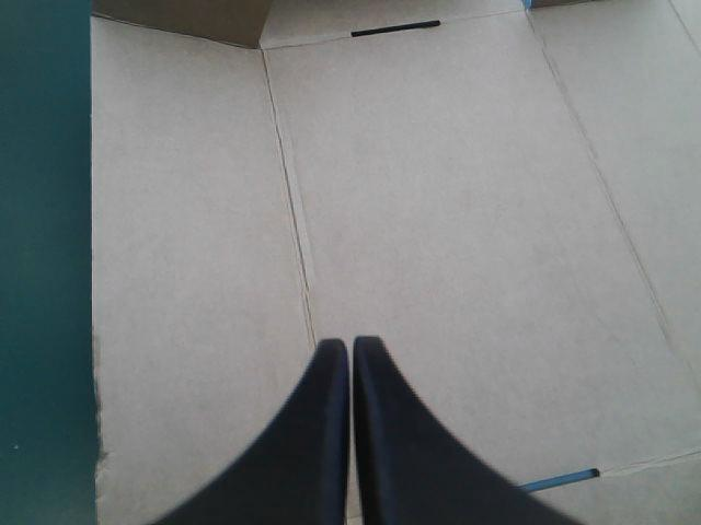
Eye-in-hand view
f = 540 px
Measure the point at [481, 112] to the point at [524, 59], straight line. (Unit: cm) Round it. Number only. 5
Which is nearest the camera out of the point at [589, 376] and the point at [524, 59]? point at [589, 376]
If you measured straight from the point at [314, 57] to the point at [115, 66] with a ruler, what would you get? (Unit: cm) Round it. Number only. 11
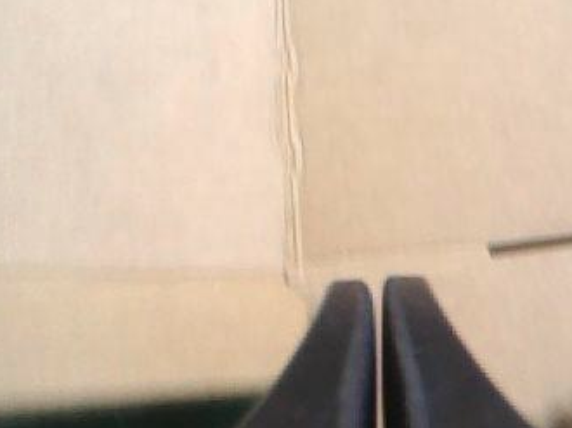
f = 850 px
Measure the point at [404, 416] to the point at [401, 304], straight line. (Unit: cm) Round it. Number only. 2
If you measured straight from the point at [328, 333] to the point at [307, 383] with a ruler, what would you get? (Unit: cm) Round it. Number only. 1
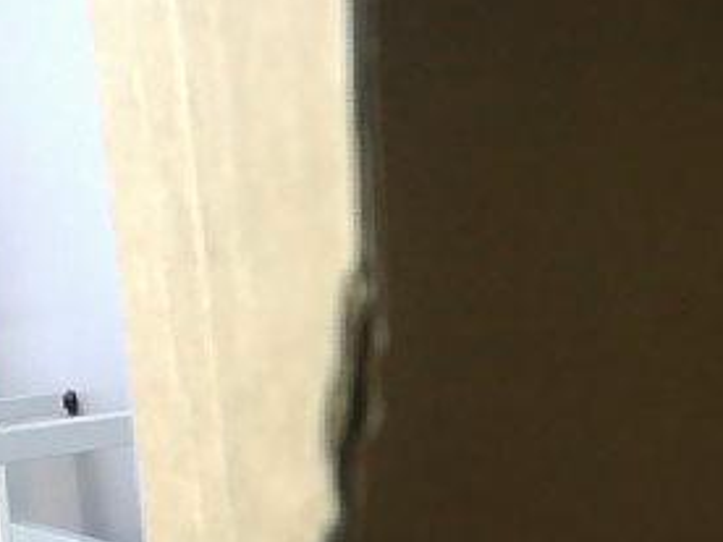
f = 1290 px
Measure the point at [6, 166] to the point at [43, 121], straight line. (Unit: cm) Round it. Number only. 24
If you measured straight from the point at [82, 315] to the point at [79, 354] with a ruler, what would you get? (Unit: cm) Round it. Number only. 10
